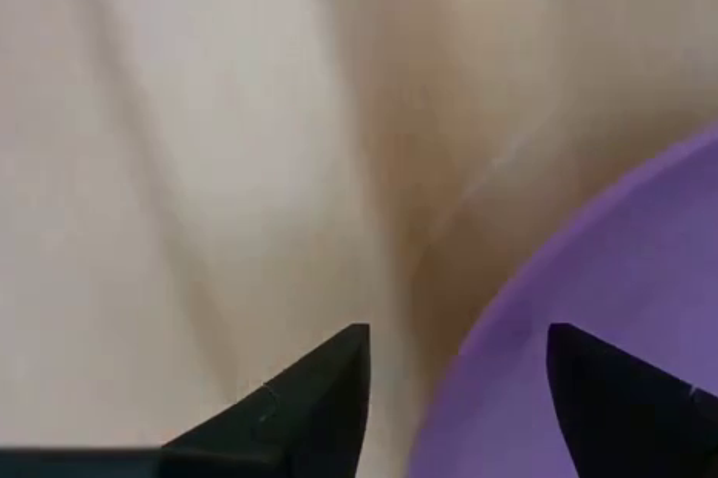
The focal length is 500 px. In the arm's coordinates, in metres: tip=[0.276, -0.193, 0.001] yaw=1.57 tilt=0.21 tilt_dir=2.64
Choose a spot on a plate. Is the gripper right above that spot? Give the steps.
Plate: pixel (686, 249)
Where the gripper would land: (450, 339)
Error right in the picture ≈ 0.054 m
Error up in the picture ≈ 0.022 m
Picture right, in the arm's axes = (cos(yaw), sin(yaw)) = (cos(1.57), sin(1.57)) = (0.001, 1.000)
Picture up, in the arm's axes = (-sin(yaw), cos(yaw)) = (-1.000, 0.001)
Move = error right * picture right + error up * picture up = 0.054 * (0.001, 1.000) + 0.022 * (-1.000, 0.001) = (-0.022, 0.054) m
Target = tip + move = (0.276, -0.193) + (-0.022, 0.054) = (0.254, -0.139) m
Length of the move = sqrt((-0.022)^2 + 0.054^2) = 0.058 m
Lined up (within 0.02 m)? 0.058 >= 0.02, so no
